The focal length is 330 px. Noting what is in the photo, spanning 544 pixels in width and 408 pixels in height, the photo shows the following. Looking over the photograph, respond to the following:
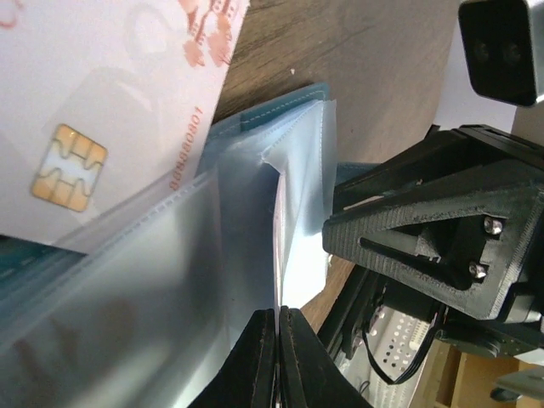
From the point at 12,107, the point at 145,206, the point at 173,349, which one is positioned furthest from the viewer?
the point at 173,349

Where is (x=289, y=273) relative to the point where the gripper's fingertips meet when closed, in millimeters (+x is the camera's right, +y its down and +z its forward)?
(5, -9, 35)

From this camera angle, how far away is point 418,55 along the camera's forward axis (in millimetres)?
292

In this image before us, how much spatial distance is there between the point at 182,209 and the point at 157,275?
0.060 ft

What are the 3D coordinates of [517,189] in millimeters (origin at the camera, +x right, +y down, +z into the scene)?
(83, -6, 114)

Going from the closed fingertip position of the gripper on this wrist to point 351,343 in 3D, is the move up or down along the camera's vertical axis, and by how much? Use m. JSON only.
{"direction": "down", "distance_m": 0.102}

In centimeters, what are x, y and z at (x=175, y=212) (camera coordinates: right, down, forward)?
(-2.6, 0.1, 8.7)

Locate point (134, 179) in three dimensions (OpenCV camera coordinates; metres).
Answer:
(-0.031, -0.006, 0.074)

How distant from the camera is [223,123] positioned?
0.097m

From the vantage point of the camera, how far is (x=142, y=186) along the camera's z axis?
76mm

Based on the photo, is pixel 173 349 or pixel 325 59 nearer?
pixel 173 349

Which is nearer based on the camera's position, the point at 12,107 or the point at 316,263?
the point at 12,107

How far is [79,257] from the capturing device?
7.0cm

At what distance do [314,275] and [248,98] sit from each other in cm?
8.5

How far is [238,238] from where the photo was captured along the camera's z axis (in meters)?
0.110

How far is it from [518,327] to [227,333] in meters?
0.283

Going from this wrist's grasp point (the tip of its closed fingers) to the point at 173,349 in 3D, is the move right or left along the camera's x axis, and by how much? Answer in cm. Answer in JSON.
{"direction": "left", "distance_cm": 3.2}

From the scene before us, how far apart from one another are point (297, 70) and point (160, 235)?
0.263 ft

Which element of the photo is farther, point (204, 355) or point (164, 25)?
point (204, 355)

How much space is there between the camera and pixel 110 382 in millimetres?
83

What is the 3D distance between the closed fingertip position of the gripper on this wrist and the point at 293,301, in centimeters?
4.5

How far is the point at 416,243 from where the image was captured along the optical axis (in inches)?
5.93

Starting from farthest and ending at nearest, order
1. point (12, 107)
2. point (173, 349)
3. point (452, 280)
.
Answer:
1. point (452, 280)
2. point (173, 349)
3. point (12, 107)

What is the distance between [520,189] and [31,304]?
0.467 feet

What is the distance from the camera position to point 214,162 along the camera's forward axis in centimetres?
9.6

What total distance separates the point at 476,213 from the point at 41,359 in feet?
0.443

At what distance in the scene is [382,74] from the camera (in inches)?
8.43
